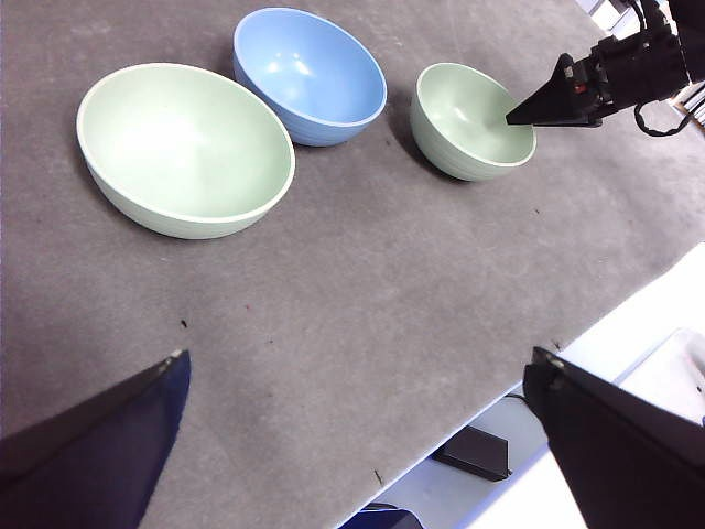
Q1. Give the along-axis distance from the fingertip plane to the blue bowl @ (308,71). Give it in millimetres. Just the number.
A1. 411

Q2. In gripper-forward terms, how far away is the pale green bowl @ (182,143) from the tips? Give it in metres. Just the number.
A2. 0.279

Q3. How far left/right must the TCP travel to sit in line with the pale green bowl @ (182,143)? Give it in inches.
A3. left: 5.4

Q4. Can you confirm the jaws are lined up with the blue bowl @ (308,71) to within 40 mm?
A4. no

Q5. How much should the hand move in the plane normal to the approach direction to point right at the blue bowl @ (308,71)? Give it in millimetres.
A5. left: 50, up: 78

